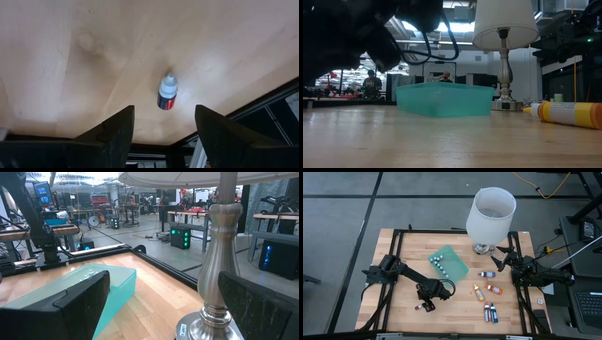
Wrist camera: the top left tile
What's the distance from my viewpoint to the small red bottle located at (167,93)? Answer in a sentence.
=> It's roughly 14.8 cm from the lens.
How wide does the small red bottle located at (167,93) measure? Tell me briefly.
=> The small red bottle located at (167,93): about 1.7 cm.
